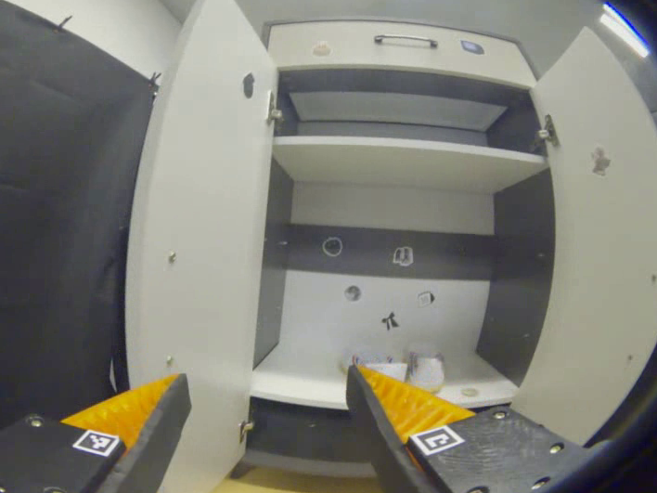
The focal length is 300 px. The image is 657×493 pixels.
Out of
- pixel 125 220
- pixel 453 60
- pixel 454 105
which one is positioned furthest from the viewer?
pixel 125 220

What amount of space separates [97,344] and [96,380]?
0.529 ft

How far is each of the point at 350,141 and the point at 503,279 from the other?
485 millimetres

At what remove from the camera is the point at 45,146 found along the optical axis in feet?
1.772

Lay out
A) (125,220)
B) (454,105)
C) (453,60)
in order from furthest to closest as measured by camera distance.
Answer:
(125,220) → (454,105) → (453,60)

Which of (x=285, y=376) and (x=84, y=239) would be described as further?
(x=84, y=239)

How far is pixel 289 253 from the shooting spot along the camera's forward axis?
66.2 centimetres

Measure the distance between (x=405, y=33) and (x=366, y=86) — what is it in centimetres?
16.9

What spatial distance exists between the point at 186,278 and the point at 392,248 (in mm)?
500

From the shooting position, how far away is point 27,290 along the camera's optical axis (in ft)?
1.670

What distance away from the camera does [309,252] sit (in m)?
0.662

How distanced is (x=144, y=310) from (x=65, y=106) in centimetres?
99.9

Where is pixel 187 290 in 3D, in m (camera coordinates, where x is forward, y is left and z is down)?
(0.238, 0.122, 0.046)

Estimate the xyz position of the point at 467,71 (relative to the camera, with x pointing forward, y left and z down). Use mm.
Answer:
(434, -294, -366)

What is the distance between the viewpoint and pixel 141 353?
0.567 feet

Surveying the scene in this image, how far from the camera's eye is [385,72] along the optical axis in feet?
1.550

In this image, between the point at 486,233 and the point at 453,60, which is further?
the point at 486,233

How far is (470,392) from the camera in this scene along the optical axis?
432 mm

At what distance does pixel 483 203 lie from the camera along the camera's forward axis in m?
0.656

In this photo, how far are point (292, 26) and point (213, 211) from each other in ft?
1.681

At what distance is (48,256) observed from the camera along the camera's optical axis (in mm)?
594

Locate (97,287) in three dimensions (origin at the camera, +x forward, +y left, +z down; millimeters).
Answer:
(793, 784, 182)

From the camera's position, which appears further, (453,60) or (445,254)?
(445,254)
